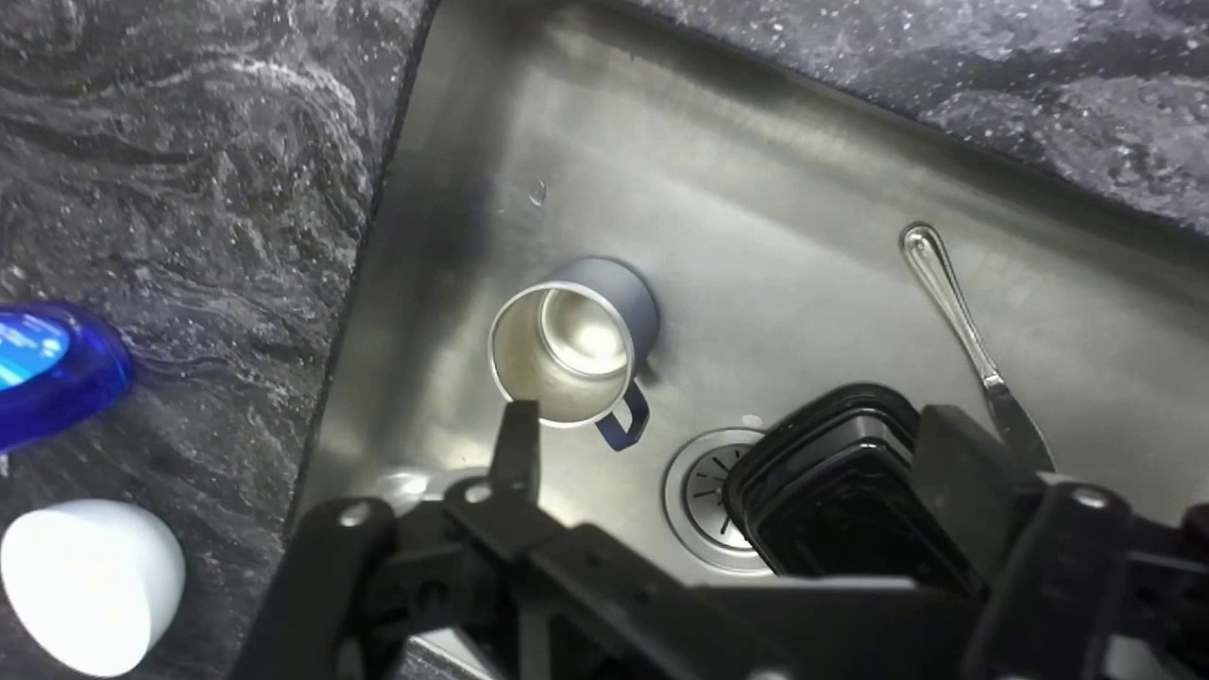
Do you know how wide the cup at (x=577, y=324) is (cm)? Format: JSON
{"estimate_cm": 10.3}
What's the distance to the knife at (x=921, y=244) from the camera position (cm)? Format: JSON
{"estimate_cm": 42.1}
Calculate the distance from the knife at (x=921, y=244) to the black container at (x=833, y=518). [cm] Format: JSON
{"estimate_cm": 17.9}
